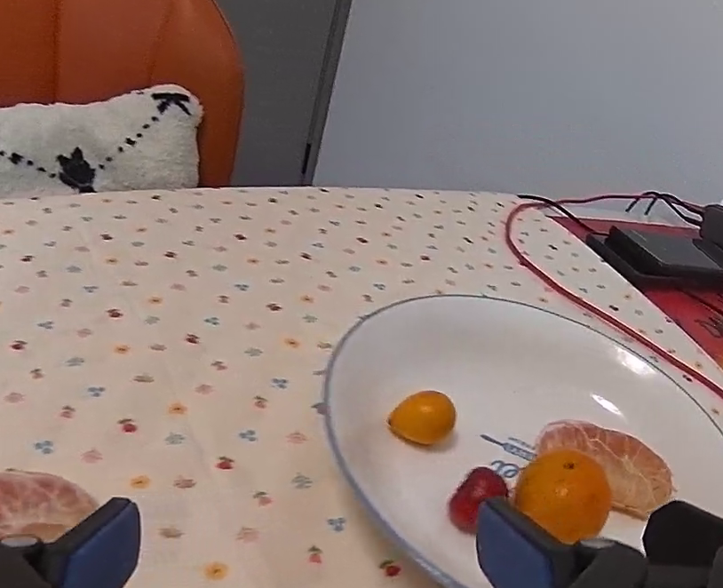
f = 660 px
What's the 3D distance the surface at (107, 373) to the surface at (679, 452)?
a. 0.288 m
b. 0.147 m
a
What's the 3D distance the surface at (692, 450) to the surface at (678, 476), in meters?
0.016 m
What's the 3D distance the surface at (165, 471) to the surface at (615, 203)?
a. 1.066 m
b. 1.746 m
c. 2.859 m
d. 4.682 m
a
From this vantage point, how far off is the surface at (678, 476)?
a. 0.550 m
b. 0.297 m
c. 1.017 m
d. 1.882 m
b
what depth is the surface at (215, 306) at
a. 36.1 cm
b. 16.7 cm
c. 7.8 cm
a
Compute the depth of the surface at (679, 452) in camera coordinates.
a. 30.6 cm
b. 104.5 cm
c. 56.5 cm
a
